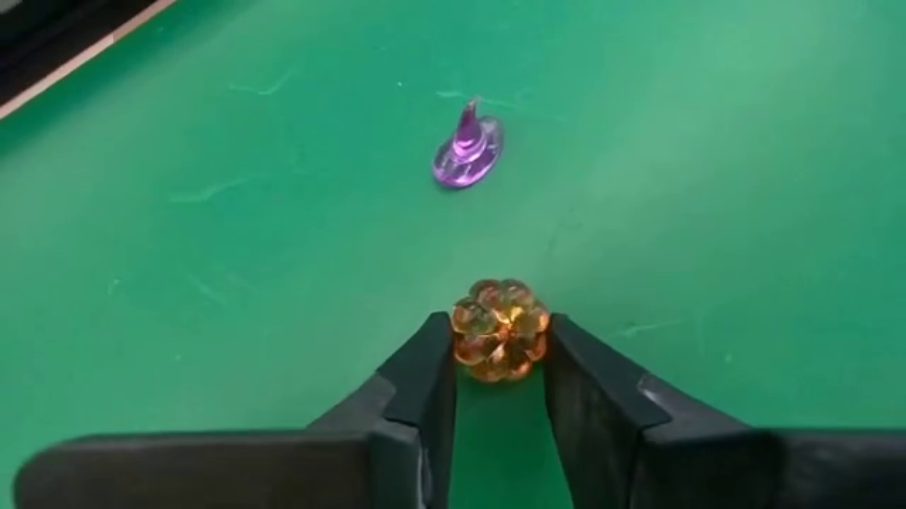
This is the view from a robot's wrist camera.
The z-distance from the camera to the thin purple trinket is 12 cm.
